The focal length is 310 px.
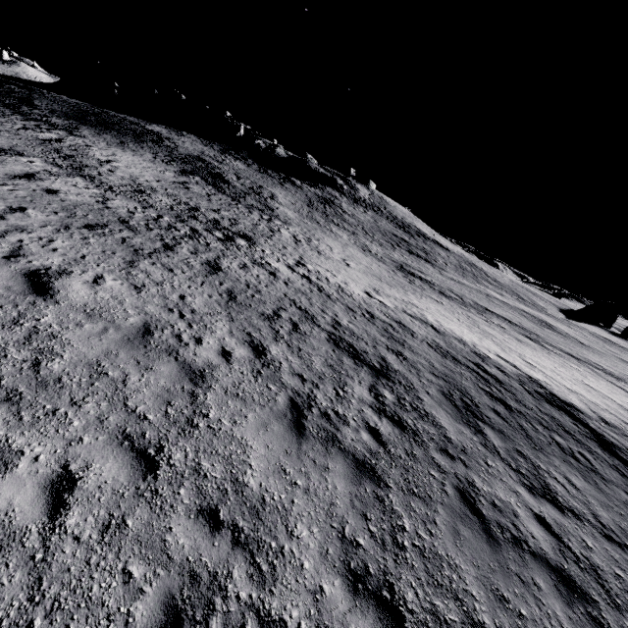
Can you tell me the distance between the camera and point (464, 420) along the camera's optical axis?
31.3 feet

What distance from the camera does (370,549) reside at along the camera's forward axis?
504cm

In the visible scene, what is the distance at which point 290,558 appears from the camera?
4480 mm

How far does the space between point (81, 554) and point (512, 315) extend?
1614 inches

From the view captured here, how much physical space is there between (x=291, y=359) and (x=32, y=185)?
14.8m

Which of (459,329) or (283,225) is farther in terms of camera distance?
(283,225)

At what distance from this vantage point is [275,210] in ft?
122

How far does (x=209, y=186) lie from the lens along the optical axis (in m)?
34.6

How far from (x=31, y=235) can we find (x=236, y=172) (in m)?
42.8

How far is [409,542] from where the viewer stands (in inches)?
212

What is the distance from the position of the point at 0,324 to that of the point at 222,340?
4.33m

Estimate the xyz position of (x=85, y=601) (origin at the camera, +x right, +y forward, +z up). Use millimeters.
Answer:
(-2437, 3354, -3076)

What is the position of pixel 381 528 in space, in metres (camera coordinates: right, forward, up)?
(1.16, 5.41, -3.69)

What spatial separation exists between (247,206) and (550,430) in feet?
100

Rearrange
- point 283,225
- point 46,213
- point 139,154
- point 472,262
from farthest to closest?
point 472,262
point 139,154
point 283,225
point 46,213

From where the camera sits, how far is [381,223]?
199ft

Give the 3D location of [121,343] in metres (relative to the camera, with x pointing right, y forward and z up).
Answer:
(-4.19, 6.82, -0.65)

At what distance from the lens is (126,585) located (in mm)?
3584

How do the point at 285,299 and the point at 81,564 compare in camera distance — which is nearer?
the point at 81,564

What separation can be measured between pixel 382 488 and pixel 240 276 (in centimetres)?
981

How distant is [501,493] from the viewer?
7.30 meters

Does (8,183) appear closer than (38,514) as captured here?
No

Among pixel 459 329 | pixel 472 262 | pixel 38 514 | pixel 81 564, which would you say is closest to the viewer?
pixel 81 564
